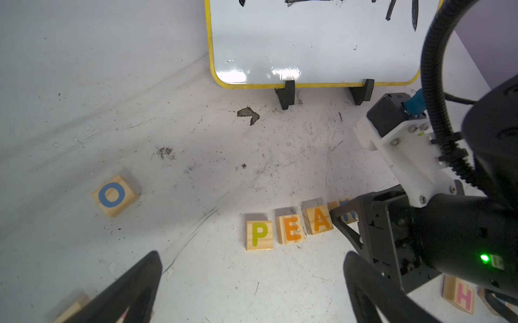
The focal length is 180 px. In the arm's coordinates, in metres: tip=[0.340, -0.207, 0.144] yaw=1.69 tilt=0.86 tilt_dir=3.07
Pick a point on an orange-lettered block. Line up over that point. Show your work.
Orange-lettered block: pixel (290, 230)
Spot straight below the gripper: (232, 247)
Offset right in the image ~ 0.066 m
Offset up in the image ~ 0.016 m
Image right, in the arm's axes = (cos(yaw), sin(yaw)) = (cos(1.69), sin(1.69)) = (-0.119, 0.993)
Image up, in the arm's axes = (-sin(yaw), cos(yaw)) = (-0.993, -0.119)
Move = offset right * image right + offset up * image up = 0.066 * (-0.119, 0.993) + 0.016 * (-0.993, -0.119) = (-0.024, 0.064) m
Goal = tip + move = (0.340, -0.207) + (-0.024, 0.064) = (0.316, -0.143) m
Length of the move = sqrt((-0.024)**2 + 0.064**2) = 0.068 m
Lined up before moving (within 0.02 m)? 0.068 >= 0.02, so no
